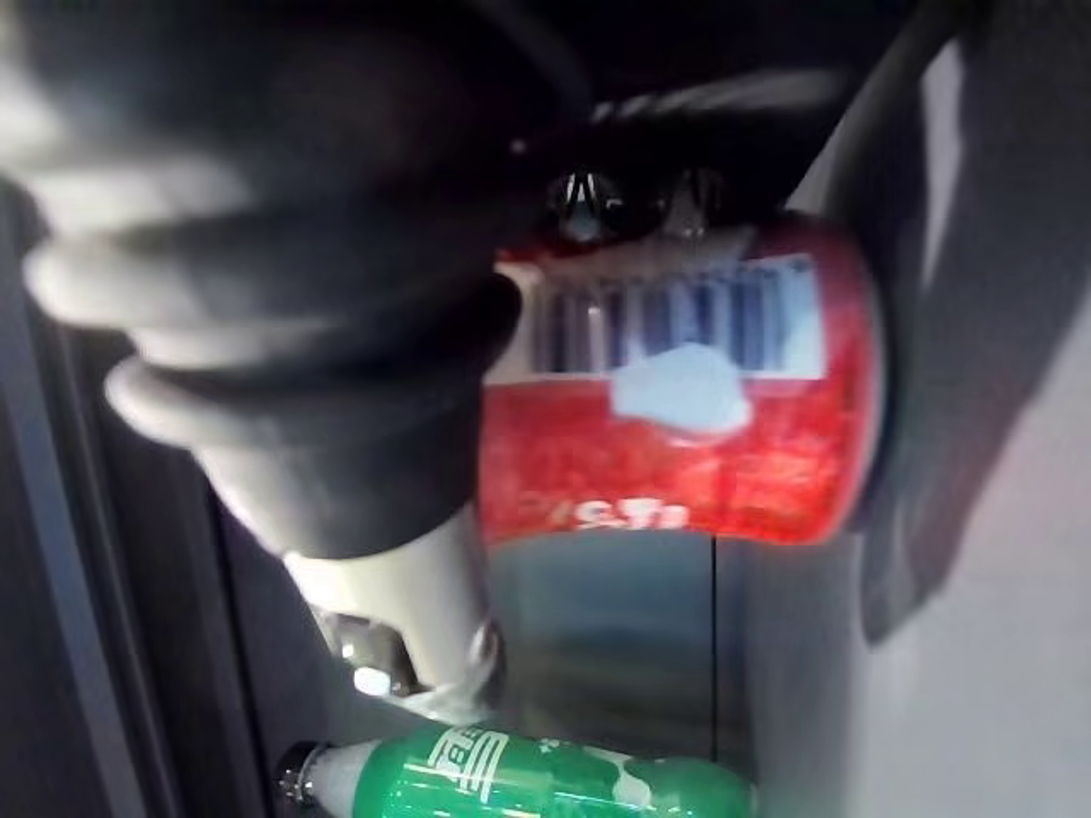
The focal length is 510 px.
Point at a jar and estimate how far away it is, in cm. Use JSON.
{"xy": [716, 409], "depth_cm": 8.5}
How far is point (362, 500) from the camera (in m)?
0.07
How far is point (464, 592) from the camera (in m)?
0.08
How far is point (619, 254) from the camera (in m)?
0.09
